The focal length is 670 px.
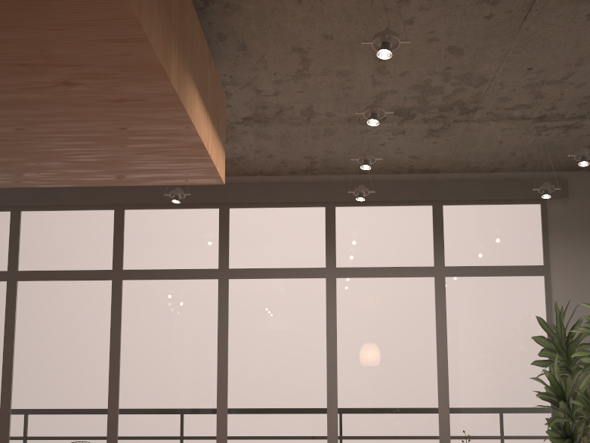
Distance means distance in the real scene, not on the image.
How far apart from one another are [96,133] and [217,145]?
2.59 feet

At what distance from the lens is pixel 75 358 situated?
6.21 m

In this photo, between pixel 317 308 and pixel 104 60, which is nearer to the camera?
pixel 104 60

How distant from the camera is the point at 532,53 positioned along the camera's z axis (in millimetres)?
4203

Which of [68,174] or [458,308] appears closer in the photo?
[68,174]

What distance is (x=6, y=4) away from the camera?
89.3 inches

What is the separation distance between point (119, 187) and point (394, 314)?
9.52 feet

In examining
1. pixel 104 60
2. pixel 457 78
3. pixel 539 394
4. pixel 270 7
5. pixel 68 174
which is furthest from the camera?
pixel 539 394

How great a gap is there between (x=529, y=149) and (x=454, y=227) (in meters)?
0.99

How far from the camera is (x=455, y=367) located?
236 inches

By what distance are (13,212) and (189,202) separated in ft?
5.68

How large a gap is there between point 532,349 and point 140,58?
4728 millimetres

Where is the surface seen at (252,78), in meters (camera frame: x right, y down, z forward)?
(-0.28, -0.93, 4.55)

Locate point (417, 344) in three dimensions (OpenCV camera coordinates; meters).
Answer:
(1.13, 1.13, 6.08)

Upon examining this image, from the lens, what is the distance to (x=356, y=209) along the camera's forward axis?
642 centimetres

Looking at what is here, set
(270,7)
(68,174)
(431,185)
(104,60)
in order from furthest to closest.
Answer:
(431,185) > (68,174) > (270,7) > (104,60)

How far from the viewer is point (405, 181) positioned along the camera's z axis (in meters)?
6.47

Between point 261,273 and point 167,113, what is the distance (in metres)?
3.34

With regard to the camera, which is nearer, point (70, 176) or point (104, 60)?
point (104, 60)

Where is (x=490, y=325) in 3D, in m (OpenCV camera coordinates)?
(1.81, 0.96, 6.09)

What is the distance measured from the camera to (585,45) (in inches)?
162

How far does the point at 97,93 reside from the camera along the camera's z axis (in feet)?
9.56

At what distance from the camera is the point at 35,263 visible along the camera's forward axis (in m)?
6.45
